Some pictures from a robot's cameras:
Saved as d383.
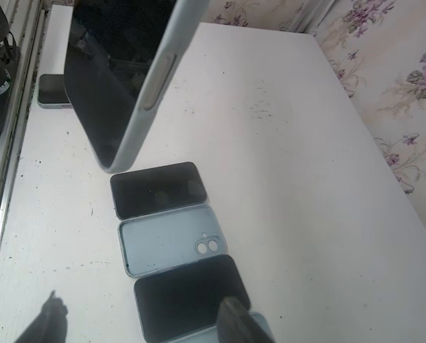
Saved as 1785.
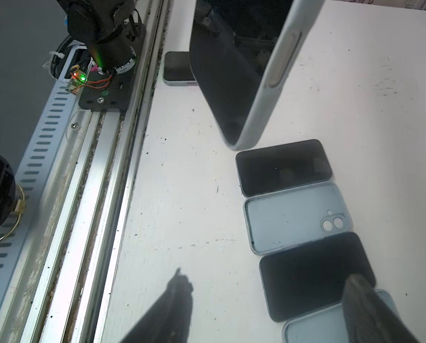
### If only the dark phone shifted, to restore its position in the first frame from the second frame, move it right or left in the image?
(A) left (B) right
A

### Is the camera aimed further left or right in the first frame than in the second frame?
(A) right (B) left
A

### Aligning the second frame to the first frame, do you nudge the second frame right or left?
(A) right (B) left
B

